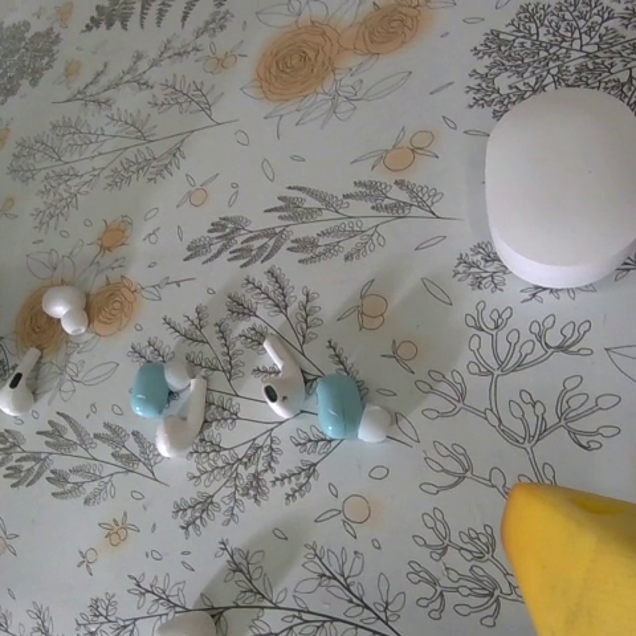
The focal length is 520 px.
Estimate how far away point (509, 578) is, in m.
0.144
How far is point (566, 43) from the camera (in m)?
0.185
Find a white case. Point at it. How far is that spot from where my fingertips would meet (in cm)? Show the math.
Where the fingertips would meet: pixel (247, 514), depth ≈ 9.3 cm
White case: pixel (569, 186), depth ≈ 14.5 cm
Ahead = object depth - fingertip depth = 14.5 - 9.3 = 5.2 cm
Right of the fingertips ≈ 9.1 cm
Down from the fingertips ≈ -7.3 cm
Distance = √(ahead² + right² + down²) = √(5.2² + 9.1² + (-7.3)²) = 12.8 cm
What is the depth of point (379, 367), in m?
0.179
